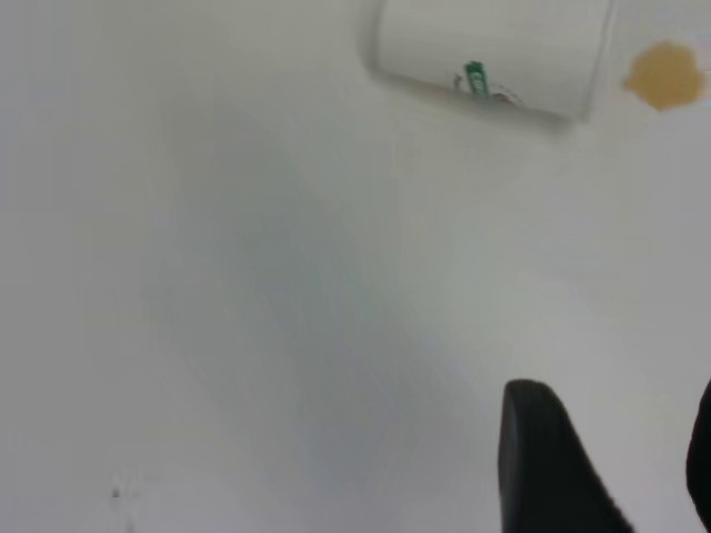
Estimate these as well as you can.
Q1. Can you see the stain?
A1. yes

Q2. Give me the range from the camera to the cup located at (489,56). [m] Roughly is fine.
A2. 0.40 meters

